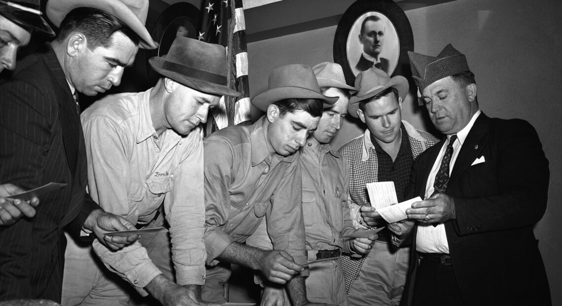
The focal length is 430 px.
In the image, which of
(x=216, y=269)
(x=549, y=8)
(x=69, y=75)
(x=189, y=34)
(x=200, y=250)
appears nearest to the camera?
(x=69, y=75)

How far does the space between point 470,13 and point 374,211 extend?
2.36 metres

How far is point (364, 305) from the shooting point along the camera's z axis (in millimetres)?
3355

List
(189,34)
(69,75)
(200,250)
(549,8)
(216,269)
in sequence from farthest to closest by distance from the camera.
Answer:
(189,34) → (549,8) → (216,269) → (200,250) → (69,75)

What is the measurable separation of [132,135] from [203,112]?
405mm

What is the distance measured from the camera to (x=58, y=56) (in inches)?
75.7

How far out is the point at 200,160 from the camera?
251 centimetres

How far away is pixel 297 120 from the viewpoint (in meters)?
2.78

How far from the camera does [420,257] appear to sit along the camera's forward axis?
2.77 metres

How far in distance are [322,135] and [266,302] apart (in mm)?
1327

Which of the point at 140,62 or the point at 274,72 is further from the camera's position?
the point at 140,62

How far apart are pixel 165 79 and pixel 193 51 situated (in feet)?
0.72

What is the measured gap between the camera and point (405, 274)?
3.36 m

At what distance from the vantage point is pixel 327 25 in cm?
477

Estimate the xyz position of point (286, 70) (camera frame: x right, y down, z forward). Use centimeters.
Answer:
(4, -56, 292)

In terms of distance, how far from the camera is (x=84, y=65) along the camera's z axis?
194cm

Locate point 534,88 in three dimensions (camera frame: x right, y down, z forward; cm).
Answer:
(216, -55, 370)

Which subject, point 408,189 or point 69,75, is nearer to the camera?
point 69,75

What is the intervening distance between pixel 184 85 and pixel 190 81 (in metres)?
0.07

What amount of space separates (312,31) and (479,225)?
3157mm

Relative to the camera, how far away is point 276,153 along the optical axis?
2.87 metres

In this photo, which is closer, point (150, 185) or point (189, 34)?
point (150, 185)

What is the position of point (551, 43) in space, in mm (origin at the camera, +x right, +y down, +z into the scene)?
(2271, -915, 3639)
